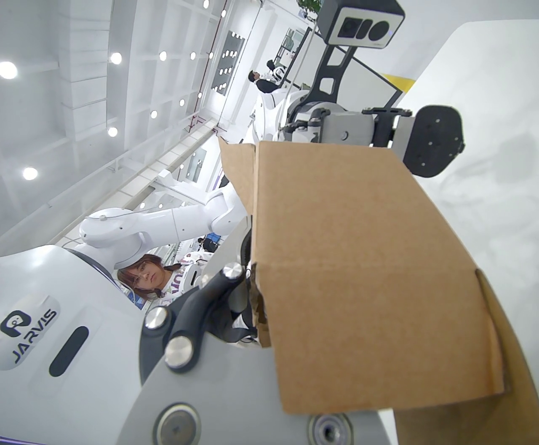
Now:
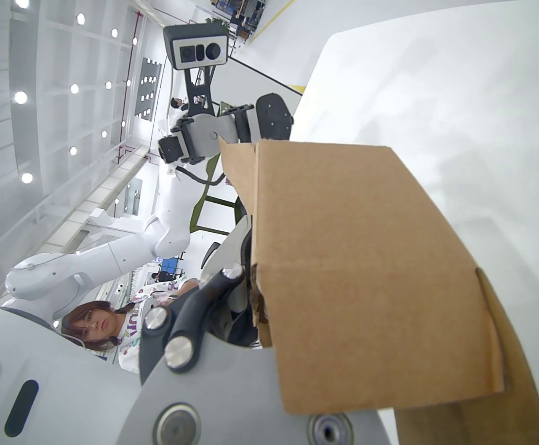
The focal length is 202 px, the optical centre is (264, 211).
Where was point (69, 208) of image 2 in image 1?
[143, 165]
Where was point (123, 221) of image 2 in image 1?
[184, 185]
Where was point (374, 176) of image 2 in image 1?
moved
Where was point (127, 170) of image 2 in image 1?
[196, 140]
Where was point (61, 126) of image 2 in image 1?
[147, 89]
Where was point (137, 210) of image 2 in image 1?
[197, 178]
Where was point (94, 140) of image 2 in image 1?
[173, 107]
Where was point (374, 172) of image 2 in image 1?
moved
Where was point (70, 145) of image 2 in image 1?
[152, 108]
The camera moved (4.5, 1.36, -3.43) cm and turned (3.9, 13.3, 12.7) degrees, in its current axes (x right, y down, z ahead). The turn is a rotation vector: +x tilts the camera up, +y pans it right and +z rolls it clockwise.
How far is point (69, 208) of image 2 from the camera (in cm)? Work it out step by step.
In image 1: (143, 165)
Lens distortion: too large to triangulate
Depth by eye: about 491.8 cm
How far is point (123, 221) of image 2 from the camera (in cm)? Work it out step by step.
In image 1: (184, 185)
Lens distortion: small
With the camera's turn undone = (184, 185) rotated by (-3.9, -13.3, -12.7) degrees = (121, 222)
Disparity in x = 121 - 123 = -2 px, too small to triangulate
Depth by eye: about 529.9 cm
